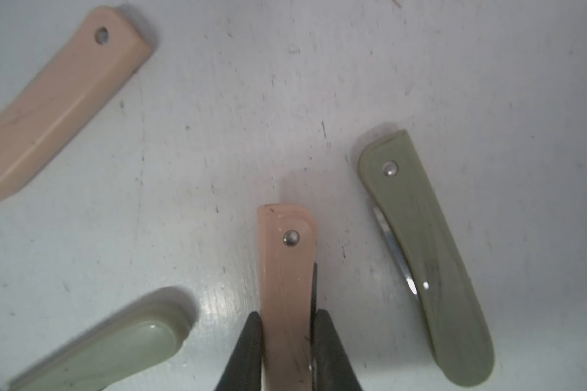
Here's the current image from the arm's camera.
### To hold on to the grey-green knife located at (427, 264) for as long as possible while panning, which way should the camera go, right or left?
Right.

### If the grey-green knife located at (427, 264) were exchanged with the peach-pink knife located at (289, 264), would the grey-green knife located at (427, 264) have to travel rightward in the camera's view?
No.

